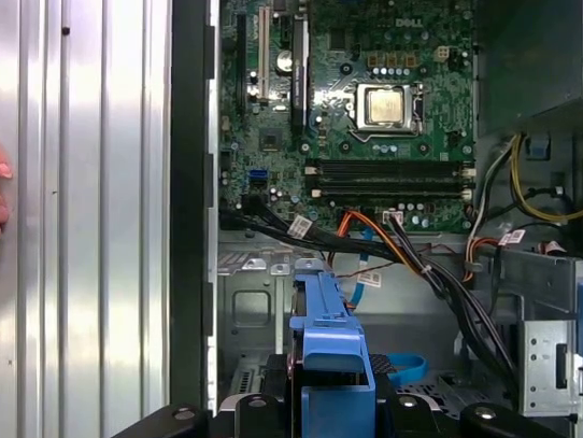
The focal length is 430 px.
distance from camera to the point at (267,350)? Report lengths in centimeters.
42.2 centimeters
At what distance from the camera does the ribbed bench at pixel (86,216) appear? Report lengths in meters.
0.422 meters
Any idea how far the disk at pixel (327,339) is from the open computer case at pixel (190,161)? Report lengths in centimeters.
15.6 centimeters
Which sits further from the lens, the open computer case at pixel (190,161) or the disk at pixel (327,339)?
The open computer case
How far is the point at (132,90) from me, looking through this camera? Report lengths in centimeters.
42.2 centimeters
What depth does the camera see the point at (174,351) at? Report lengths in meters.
0.249 meters
